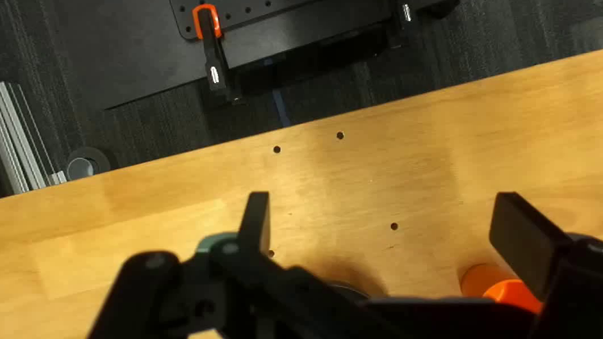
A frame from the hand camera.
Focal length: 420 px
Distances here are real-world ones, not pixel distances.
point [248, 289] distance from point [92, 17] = 0.545 m
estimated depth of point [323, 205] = 0.524 m
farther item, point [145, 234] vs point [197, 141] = Point [197, 141]
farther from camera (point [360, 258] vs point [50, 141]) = Point [50, 141]
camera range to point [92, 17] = 0.528 m
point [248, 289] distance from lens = 0.097 m
